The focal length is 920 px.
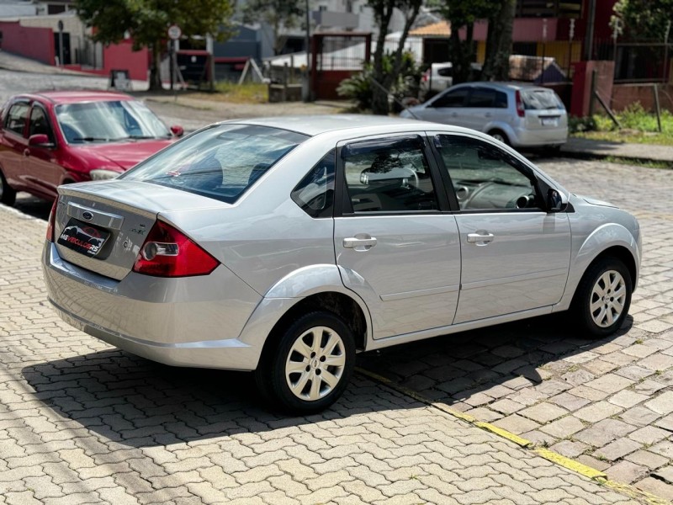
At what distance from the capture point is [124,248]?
5098mm

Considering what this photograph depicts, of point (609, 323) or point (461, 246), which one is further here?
point (609, 323)

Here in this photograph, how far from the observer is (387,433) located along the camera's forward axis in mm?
5188

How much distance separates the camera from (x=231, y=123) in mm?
6328

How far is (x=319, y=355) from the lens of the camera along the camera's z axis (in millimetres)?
5309

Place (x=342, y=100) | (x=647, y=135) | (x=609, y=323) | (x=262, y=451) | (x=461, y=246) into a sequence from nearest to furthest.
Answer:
(x=262, y=451), (x=461, y=246), (x=609, y=323), (x=647, y=135), (x=342, y=100)

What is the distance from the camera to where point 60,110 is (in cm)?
1178

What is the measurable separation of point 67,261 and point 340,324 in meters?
1.71

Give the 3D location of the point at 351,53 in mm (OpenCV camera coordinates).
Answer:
(584, -7893, 36656)

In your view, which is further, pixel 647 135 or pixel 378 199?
pixel 647 135

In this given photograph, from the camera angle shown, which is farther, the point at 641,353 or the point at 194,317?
the point at 641,353

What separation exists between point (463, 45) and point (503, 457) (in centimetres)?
2399

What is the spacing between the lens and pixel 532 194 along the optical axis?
663 cm

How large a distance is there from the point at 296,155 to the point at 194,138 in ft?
3.85

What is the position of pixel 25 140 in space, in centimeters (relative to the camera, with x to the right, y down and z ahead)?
(-404, -145, 1202)

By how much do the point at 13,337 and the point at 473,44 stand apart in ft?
76.4

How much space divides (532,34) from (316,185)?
34.9m

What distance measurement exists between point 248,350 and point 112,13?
118 ft

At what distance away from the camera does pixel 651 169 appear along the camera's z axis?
18.7 meters

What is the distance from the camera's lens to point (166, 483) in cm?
445

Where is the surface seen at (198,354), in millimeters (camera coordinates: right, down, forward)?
(-738, 549, 4961)

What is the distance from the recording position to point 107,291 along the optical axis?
5.13 metres

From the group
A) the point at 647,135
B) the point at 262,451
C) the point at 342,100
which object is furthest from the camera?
the point at 342,100
